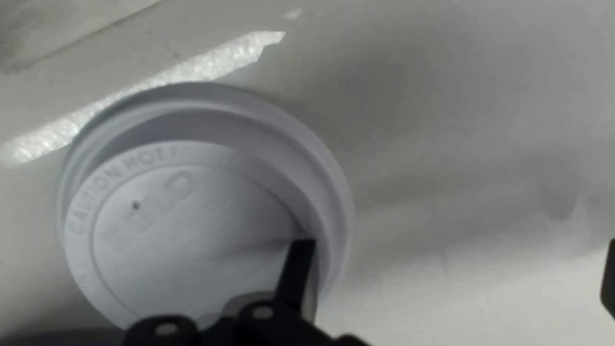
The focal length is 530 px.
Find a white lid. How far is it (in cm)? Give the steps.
Position in the image: (202, 178)
Edge pixels: (62, 240), (335, 162)
Span in the image = sqrt((335 - 62)**2 + (240 - 162)**2) = 284 px
Actual span ~ 8.3 cm
Distance = focal length * actual span / span in the image = 530 * 8.3 / 284 = 15.5 cm
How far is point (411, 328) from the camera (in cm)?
19.6
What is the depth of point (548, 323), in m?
0.197
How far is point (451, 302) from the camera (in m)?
0.190
